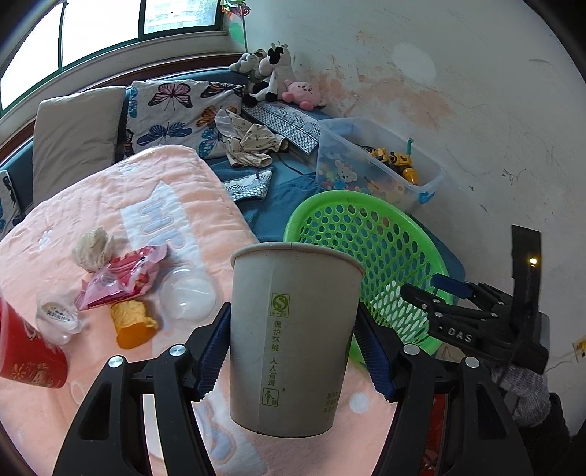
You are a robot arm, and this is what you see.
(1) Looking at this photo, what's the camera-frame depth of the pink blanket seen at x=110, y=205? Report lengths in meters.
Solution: 0.27 m or so.
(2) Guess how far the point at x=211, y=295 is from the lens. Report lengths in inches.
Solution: I'd estimate 9 in.
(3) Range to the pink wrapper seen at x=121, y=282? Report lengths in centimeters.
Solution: I'd say 18 cm.
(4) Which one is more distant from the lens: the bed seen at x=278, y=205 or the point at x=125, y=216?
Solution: The bed seen at x=278, y=205, I'd say.
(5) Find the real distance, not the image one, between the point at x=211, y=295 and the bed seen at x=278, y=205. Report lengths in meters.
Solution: About 0.57 m, straight-line.
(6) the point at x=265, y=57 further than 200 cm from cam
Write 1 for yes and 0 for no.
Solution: 0
